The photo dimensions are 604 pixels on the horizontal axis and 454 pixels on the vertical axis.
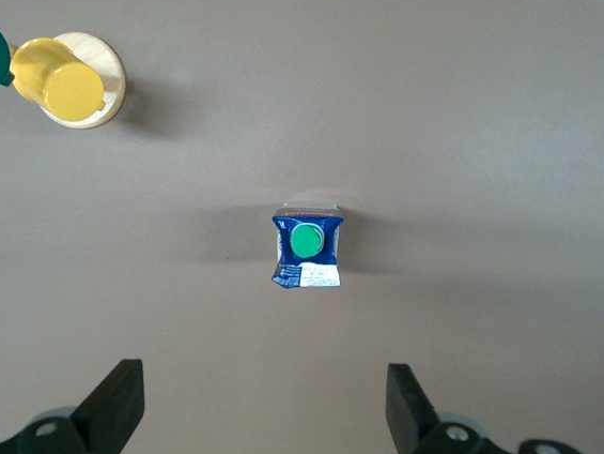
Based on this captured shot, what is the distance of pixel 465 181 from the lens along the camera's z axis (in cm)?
58.9

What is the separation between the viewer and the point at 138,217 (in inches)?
23.91

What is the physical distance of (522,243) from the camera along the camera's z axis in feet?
1.958

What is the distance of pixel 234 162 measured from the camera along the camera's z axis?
0.594 metres

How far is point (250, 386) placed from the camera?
2.087 ft

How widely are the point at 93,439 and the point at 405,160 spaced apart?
539 mm

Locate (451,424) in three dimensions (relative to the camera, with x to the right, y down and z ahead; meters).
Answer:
(0.040, 0.053, 0.112)

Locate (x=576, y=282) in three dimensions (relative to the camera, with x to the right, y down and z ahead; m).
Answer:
(0.395, 0.079, 0.601)

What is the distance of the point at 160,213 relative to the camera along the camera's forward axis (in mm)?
606

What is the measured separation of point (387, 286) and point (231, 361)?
0.263 m

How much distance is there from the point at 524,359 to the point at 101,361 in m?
0.646

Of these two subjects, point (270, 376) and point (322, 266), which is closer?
point (322, 266)

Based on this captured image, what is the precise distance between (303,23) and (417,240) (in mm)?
343

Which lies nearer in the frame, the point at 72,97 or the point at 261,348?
the point at 72,97

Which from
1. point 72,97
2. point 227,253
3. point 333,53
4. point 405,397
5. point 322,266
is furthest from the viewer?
point 227,253

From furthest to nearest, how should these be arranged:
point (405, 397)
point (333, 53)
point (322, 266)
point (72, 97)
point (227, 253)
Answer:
1. point (227, 253)
2. point (333, 53)
3. point (72, 97)
4. point (322, 266)
5. point (405, 397)

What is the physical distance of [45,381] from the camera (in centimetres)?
64.3

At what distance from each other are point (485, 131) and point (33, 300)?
717mm

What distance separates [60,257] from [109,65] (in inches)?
11.51

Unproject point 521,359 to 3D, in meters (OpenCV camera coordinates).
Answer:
(0.325, 0.196, 0.618)

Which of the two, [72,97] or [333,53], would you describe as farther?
[333,53]

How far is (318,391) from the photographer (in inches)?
24.96

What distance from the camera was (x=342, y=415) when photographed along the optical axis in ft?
2.094
